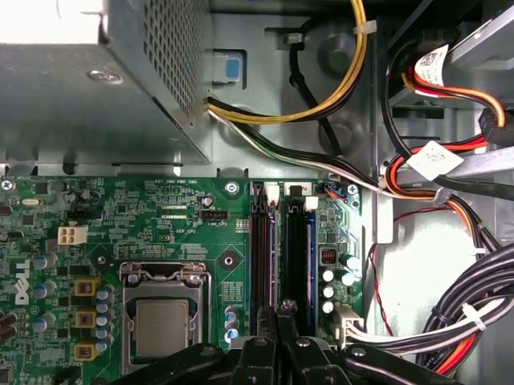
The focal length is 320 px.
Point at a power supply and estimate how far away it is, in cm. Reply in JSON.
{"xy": [80, 96], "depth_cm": 7.5}
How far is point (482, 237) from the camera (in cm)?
16.0
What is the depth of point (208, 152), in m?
0.18
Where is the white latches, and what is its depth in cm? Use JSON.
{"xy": [312, 203], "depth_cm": 17.4}
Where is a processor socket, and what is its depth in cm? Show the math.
Position in the image: (163, 321)
Opposite edges: (133, 329), (189, 328)
Size in pixels = √((189 − 133)² + (329 − 328)²) = 56 px
Real size ≈ 3.2 cm
Distance from the camera = focal length × real size / size in pixels = 320 × 3.2 / 56 = 18.3 cm
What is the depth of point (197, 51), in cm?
14.5
